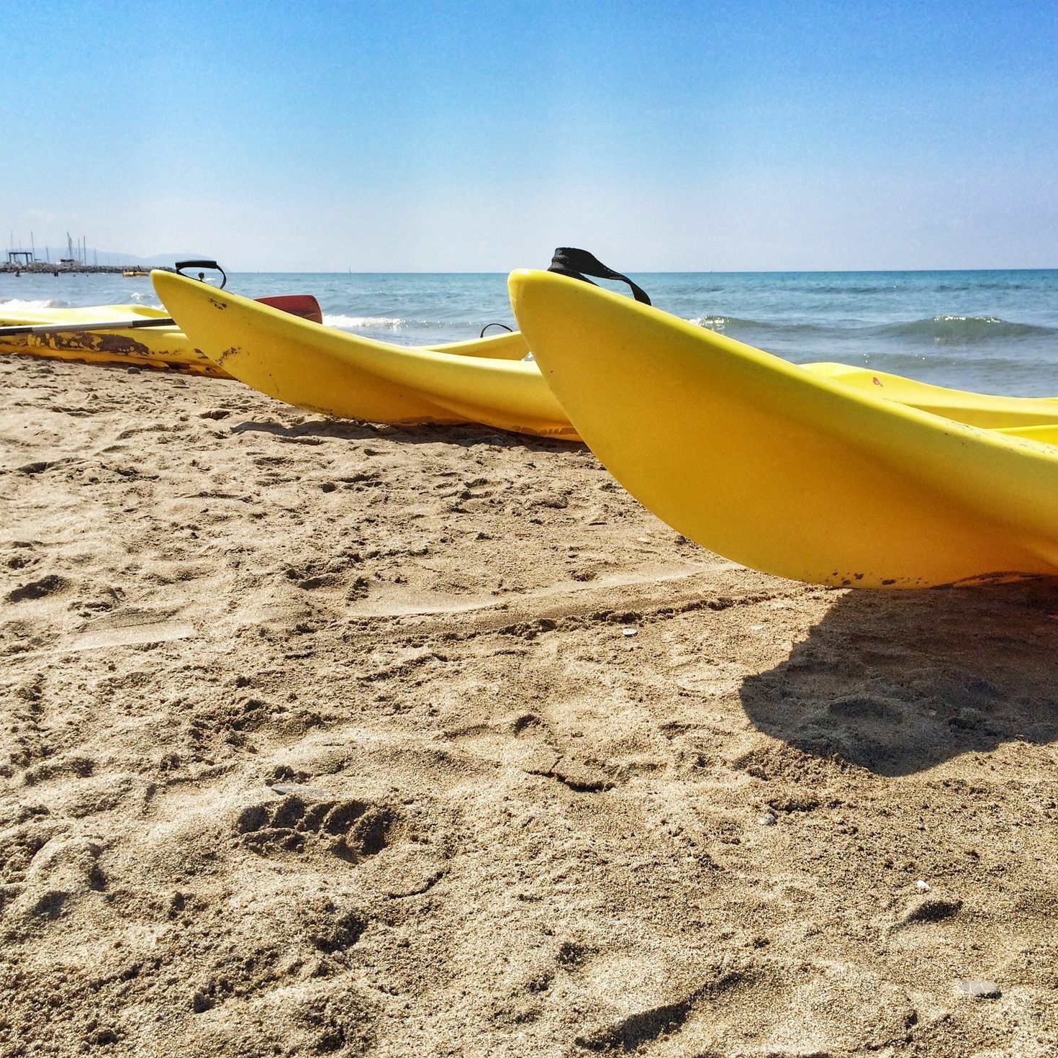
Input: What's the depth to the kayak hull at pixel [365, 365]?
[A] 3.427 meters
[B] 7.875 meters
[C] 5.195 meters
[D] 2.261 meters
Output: A
